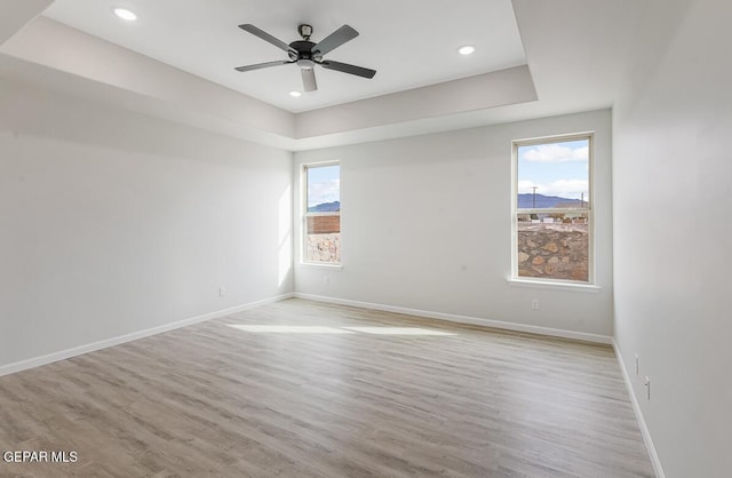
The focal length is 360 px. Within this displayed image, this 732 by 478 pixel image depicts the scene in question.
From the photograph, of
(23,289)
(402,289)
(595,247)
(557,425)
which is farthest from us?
(402,289)

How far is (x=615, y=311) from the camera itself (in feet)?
12.0

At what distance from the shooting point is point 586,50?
2.64 m

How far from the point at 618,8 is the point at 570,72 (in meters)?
0.86

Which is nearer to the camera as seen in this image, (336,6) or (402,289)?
(336,6)

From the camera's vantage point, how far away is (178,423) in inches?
91.1

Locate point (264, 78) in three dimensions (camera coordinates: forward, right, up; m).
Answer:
(3.98, -1.12, 1.78)

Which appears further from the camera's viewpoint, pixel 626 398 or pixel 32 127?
pixel 32 127

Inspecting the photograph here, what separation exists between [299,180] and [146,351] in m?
3.53

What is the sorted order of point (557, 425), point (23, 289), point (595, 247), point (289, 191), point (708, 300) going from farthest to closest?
1. point (289, 191)
2. point (595, 247)
3. point (23, 289)
4. point (557, 425)
5. point (708, 300)

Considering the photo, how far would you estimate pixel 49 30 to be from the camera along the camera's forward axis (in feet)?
9.24

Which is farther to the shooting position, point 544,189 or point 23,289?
point 544,189

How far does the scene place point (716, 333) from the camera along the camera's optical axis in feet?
3.69

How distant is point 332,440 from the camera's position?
213cm

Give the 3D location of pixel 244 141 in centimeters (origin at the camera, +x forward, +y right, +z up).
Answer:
(529, -179, 144)

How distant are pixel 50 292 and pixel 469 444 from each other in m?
3.82

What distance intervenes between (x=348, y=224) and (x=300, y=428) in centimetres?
370

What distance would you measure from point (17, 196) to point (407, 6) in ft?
12.0

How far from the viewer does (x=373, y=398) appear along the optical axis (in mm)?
2656

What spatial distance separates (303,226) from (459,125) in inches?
123

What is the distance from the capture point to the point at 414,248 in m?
5.08

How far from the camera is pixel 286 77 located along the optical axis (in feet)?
13.0

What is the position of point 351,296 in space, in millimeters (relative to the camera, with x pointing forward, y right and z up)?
(5664, -225, -910)
